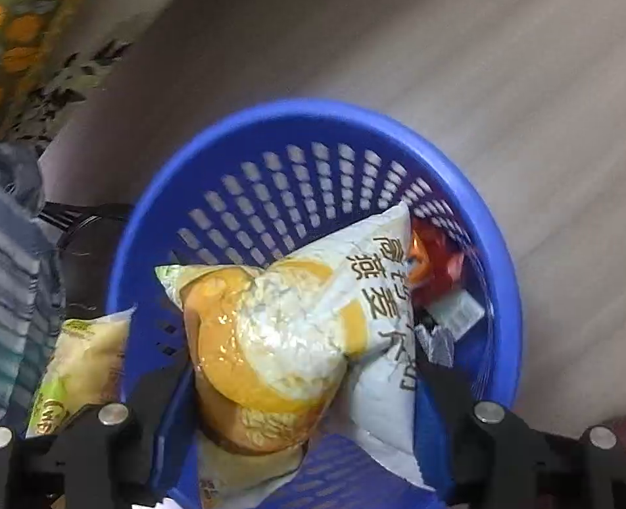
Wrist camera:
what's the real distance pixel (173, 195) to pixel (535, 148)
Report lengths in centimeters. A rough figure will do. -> 36 cm
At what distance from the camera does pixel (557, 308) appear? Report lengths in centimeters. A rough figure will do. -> 35 cm
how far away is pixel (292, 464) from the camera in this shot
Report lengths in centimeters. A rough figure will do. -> 10 cm
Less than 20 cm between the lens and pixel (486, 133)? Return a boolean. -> false
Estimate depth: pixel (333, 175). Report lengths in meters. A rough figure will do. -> 0.29 m
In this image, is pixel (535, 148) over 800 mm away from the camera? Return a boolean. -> false
